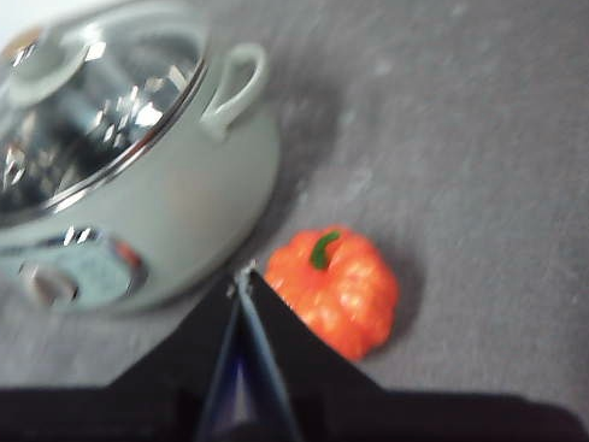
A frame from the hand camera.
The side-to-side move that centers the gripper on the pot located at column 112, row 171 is 7.6cm left.
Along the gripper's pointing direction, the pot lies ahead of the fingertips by 18.9cm.
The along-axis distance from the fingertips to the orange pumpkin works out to 15.6cm.
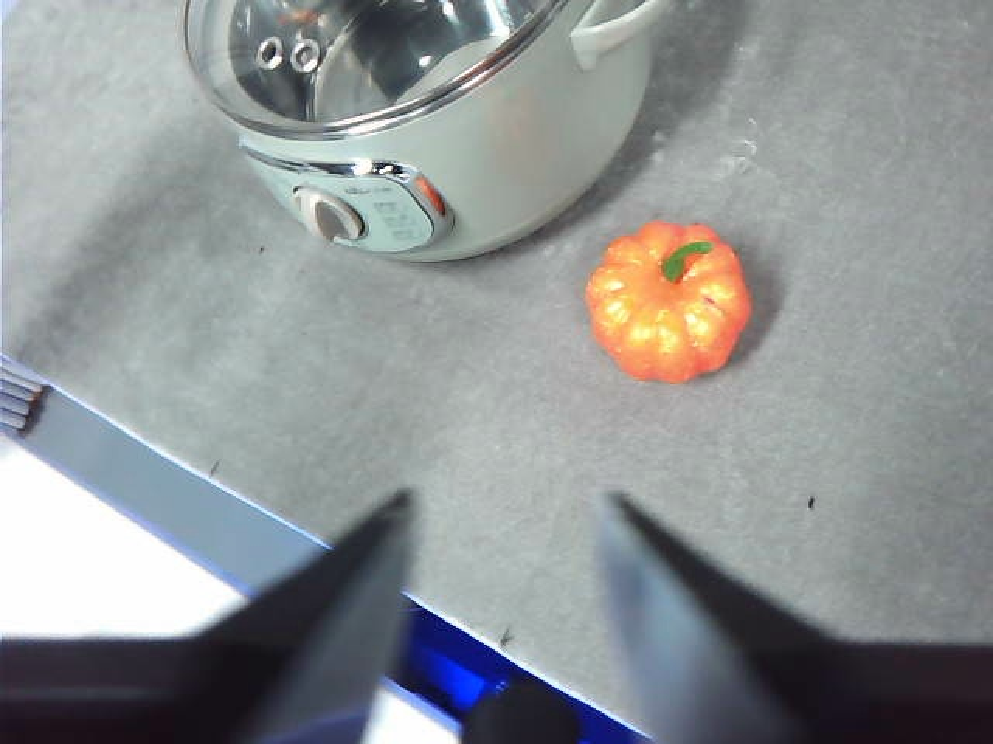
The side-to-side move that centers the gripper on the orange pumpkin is 7.8cm right.
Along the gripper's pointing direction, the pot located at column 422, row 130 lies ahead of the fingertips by 22.4cm.
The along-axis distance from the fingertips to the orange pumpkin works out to 21.4cm.
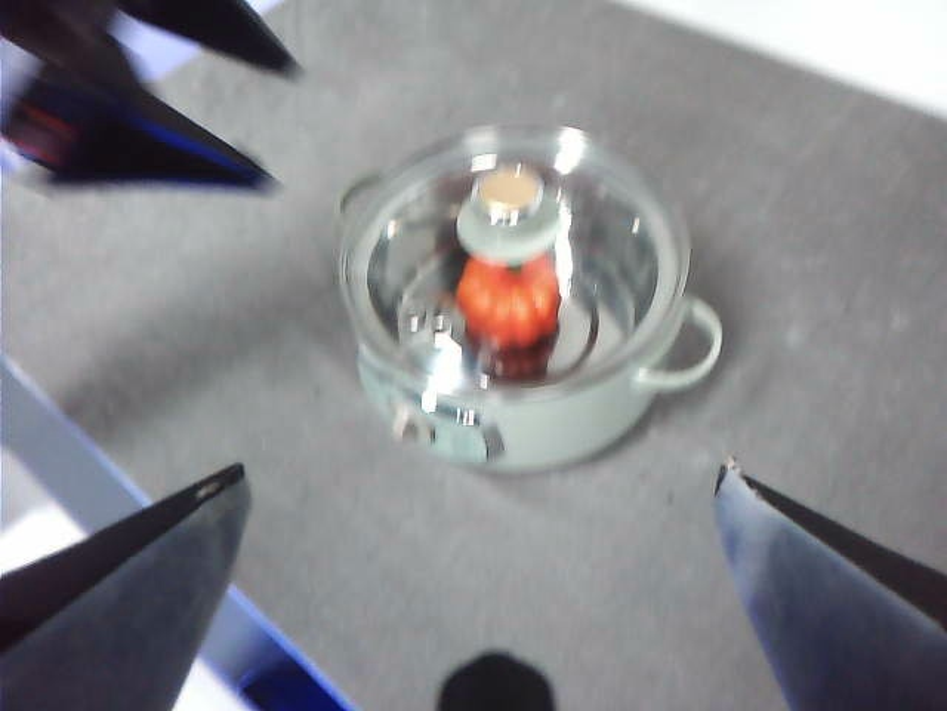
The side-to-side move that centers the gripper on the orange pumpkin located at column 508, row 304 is 1.8cm right.
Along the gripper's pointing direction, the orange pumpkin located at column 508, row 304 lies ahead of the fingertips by 35.0cm.
